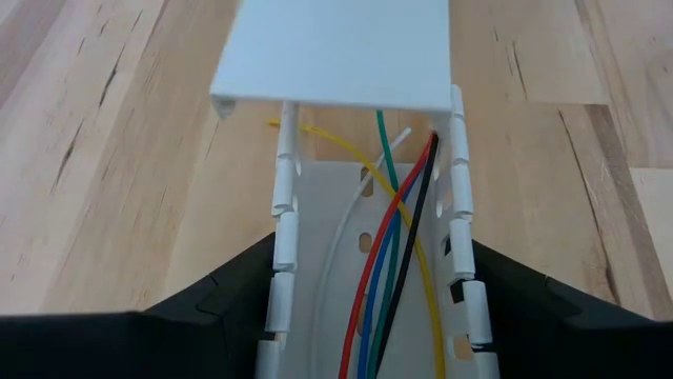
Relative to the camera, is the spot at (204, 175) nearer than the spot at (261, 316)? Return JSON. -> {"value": false}
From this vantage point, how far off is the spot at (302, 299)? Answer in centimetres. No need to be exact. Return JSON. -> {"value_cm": 11}
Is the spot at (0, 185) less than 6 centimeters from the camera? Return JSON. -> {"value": false}
